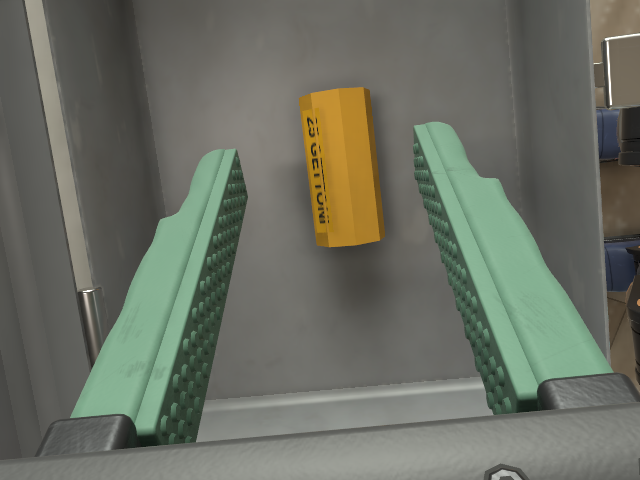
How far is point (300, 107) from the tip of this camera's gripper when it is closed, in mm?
50

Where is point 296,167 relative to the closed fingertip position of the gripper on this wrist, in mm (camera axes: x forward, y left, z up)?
(60, 12, 6)

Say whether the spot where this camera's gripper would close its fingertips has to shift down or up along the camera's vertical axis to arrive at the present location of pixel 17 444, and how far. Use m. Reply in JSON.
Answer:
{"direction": "down", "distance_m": 0.093}

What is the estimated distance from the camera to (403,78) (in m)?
0.219

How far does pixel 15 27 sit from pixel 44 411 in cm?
12.8

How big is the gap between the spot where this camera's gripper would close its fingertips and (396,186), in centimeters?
6.5

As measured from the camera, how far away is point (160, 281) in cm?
11.0

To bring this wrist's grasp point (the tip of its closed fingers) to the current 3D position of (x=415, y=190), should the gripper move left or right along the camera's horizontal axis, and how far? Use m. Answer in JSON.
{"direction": "right", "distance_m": 0.036}

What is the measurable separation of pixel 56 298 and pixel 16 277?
0.016 meters

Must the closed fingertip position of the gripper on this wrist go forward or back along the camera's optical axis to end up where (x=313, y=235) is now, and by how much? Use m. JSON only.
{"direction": "forward", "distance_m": 0.063}

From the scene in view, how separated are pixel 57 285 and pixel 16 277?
0.050ft

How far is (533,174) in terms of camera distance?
21.6 centimetres

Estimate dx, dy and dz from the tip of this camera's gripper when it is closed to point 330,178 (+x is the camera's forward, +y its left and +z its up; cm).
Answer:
(3.5, -0.2, -0.1)

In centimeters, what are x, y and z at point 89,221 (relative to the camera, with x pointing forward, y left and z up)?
(18.8, 7.8, 0.6)

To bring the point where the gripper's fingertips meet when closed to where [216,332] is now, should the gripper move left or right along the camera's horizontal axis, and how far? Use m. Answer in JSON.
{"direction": "left", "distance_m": 0.024}

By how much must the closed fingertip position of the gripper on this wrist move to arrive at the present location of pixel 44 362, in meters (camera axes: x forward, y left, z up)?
(0.025, 0.098, -0.066)

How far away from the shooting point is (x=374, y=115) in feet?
0.727

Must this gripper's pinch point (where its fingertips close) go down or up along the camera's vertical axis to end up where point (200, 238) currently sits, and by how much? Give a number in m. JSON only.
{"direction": "down", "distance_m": 0.023}

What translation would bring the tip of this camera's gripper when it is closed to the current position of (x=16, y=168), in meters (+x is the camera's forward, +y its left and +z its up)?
(0.017, 0.102, 0.000)

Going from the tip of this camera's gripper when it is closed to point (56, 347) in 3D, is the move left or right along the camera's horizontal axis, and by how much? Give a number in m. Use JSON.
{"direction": "left", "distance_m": 0.093}
